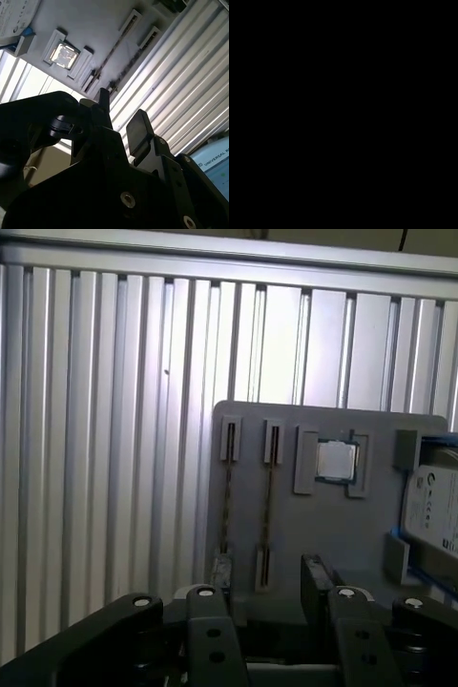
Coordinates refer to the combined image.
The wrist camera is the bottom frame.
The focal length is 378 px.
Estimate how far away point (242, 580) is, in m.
0.337
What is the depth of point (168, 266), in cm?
31.8
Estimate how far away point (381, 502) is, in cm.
33.3
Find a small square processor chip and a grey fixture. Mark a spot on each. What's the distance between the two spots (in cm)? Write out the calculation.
Small square processor chip: pixel (335, 462), depth ≈ 32.1 cm
Grey fixture: pixel (363, 533), depth ≈ 33.6 cm
Difference across the image ≈ 7.0 cm
Depth difference = 33.6 - 32.1 = 1.5 cm
Distance = √(difference across the image² + depth difference²) = √(7.0² + 1.5²) = 7.2 cm
